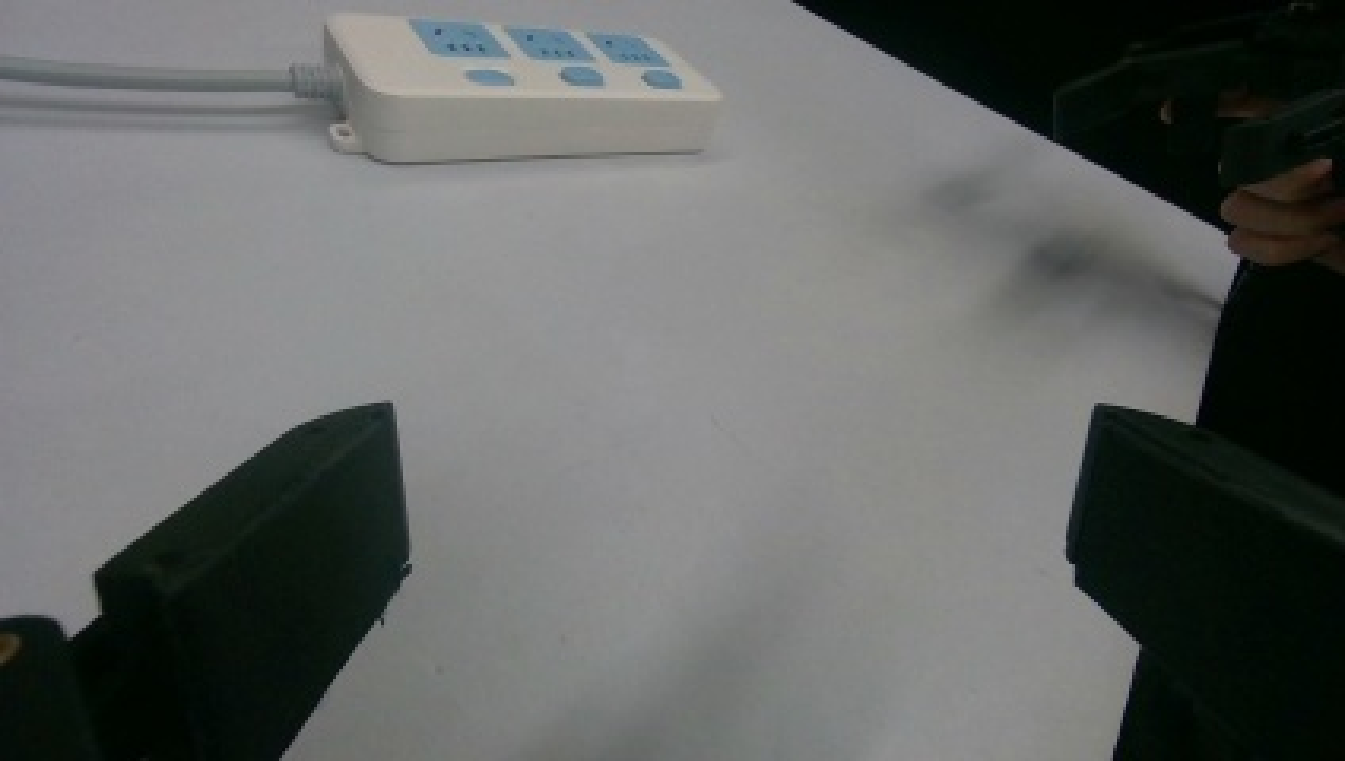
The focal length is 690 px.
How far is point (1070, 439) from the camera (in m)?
0.267
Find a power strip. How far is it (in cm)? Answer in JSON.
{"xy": [467, 90], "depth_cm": 25.9}
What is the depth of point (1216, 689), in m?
0.066
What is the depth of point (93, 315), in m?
0.177
